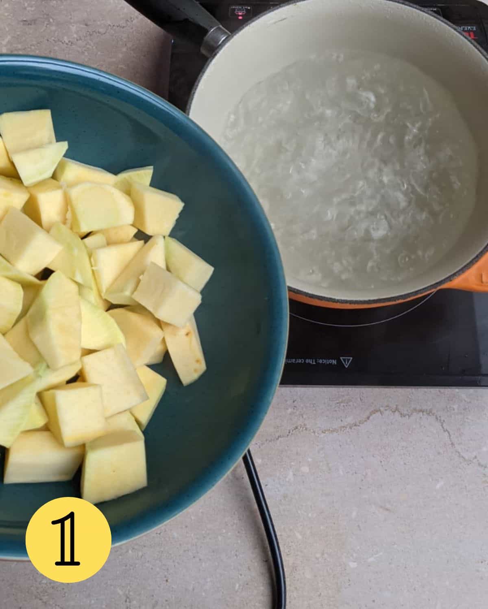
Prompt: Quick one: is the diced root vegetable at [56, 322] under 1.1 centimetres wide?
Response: no

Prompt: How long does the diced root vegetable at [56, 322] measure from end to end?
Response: The length of the diced root vegetable at [56, 322] is about 4.8 centimetres.

